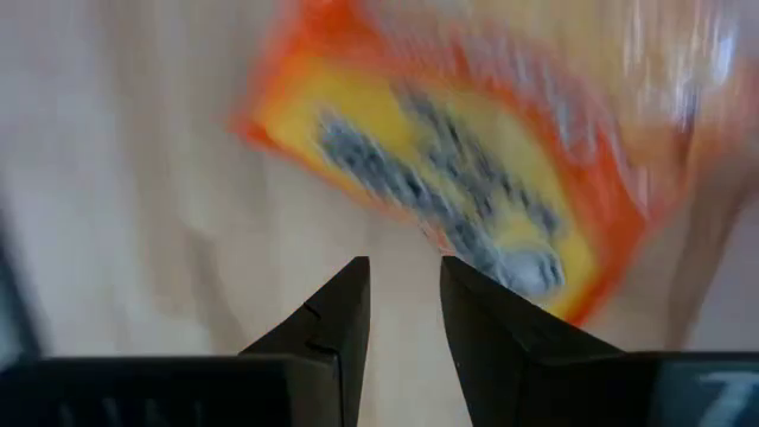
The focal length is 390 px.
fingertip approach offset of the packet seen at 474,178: 0.03 m
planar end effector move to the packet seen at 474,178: 0.02 m right, 0.02 m up
